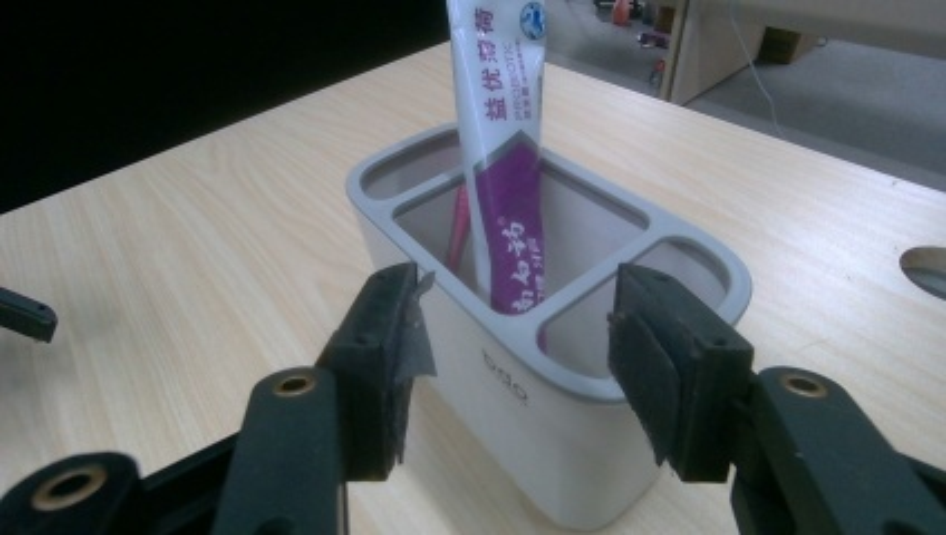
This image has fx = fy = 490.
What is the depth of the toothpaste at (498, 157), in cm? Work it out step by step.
Real span ≈ 2.9 cm
Opposite edges: (462, 157), (538, 157)
Span in the image = 538 − 462 = 76 px
Distance = focal length × real span / span in the image = 490 × 2.9 / 76 = 18.7 cm
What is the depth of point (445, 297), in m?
0.151
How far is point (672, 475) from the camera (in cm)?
21.4
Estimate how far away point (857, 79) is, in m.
1.815
